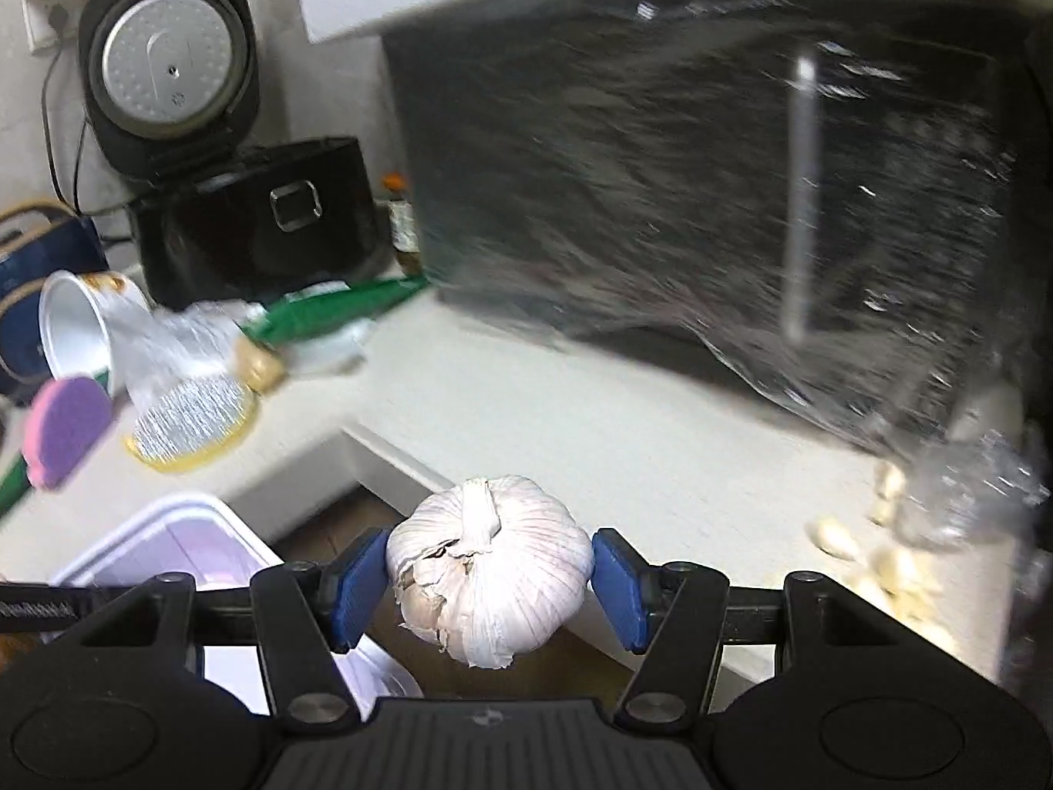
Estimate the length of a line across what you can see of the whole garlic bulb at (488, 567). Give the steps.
Actual size ≈ 4.6 cm
Edges: (419, 637), (557, 499)
Apparent size = √((557 - 419)² + (637 - 499)²) = 195 px
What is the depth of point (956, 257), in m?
0.196
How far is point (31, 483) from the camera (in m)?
0.374
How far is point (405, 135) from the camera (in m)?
0.445
